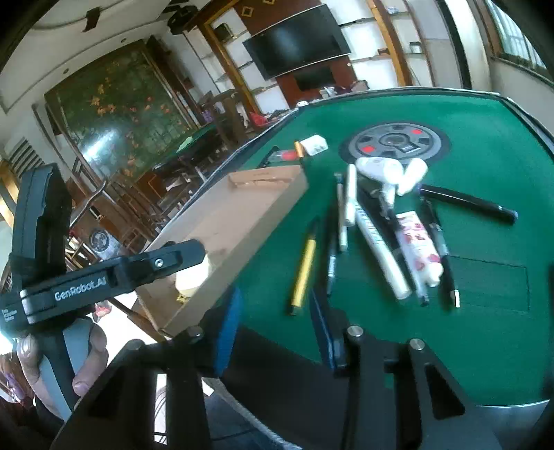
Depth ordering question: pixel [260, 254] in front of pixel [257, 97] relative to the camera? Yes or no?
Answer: Yes.
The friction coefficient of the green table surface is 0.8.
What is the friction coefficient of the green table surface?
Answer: The friction coefficient of the green table surface is 0.8.
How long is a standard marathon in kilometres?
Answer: About 42.2 kilometres
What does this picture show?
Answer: A robot gripper marked Robotiq is over a green-topped table with an open cardboard box, several pens or markers and a few other small items, in a room with a wall-mounted screen and a board.
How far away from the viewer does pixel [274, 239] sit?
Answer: 0.28 m or so.
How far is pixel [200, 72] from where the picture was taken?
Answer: 2.41 m from the camera.
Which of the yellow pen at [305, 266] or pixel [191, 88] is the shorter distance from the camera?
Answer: The yellow pen at [305, 266] sits closer.
